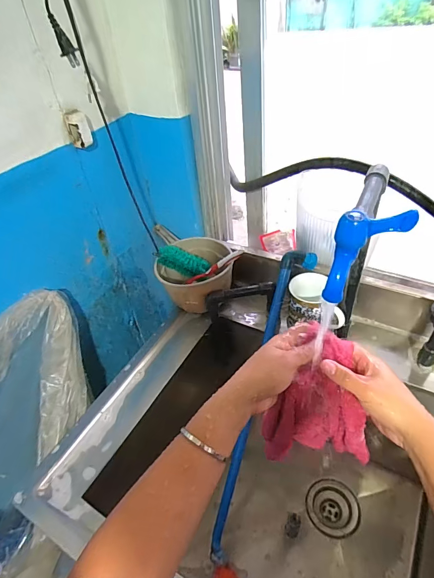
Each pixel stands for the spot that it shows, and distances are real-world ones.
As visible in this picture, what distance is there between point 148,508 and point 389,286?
22.12 inches

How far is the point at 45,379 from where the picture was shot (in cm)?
72.2

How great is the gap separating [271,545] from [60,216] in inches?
33.27

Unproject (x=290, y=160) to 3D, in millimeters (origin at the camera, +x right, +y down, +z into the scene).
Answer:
(165, -289, 785)

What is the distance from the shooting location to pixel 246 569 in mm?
748

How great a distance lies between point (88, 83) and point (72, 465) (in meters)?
0.630

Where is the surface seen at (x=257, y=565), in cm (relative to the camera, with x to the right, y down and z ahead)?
(8.8, 59.7, 75.2)

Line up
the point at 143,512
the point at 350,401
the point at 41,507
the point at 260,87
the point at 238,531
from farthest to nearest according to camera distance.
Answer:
the point at 238,531 → the point at 260,87 → the point at 41,507 → the point at 350,401 → the point at 143,512

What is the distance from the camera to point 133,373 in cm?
70.3

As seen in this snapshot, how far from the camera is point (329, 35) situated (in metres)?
0.644

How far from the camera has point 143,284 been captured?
0.975m

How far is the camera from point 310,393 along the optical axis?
392mm

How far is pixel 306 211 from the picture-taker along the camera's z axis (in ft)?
2.319

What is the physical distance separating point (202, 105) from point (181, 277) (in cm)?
37.7

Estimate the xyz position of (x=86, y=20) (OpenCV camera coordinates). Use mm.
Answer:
(-231, -474, 616)

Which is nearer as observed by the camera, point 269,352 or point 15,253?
point 269,352

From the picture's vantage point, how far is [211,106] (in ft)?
2.394

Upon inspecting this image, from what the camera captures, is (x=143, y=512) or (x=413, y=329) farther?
(x=413, y=329)

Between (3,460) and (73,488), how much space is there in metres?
0.314

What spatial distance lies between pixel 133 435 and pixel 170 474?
0.327 metres

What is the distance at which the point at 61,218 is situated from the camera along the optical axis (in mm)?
726

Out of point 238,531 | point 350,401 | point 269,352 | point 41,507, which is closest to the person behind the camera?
point 269,352

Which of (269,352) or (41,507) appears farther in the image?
(41,507)
